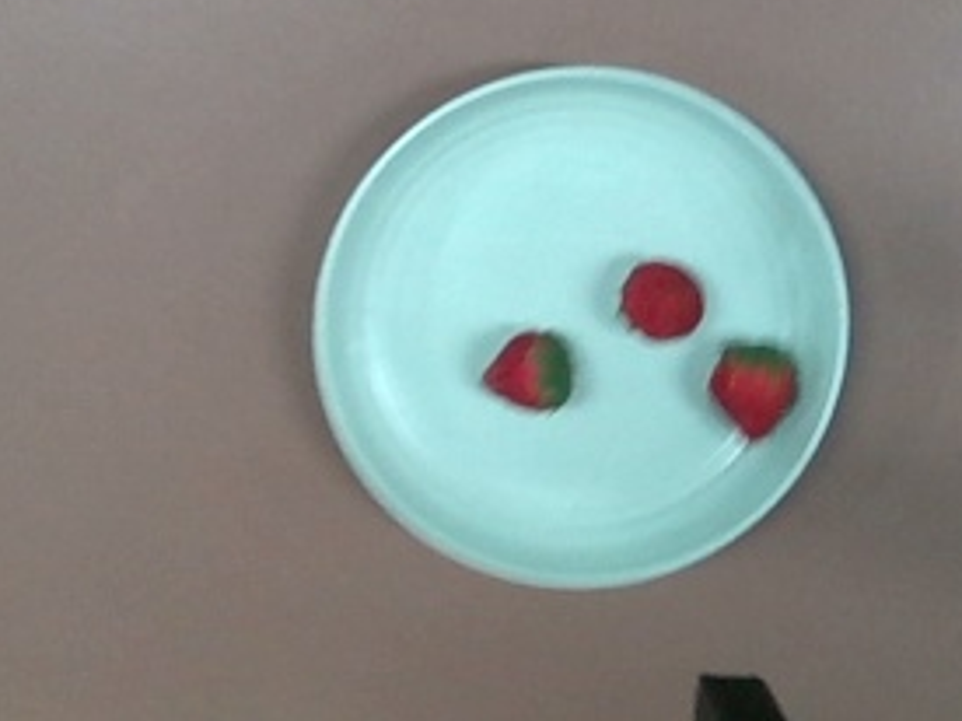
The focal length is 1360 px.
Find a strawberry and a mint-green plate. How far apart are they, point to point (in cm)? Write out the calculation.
Strawberry: pixel (757, 379), depth ≈ 49.2 cm
Mint-green plate: pixel (505, 215), depth ≈ 52.6 cm
Gap in the image plane ≈ 10.7 cm
Depth gap = 52.6 - 49.2 = 3.4 cm
Straight-line distance = √(gap in the image plane² + depth gap²) = √(10.7² + 3.4²) = 11.2 cm
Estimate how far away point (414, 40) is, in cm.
52.4
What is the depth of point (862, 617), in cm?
54.1
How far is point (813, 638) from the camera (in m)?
0.544
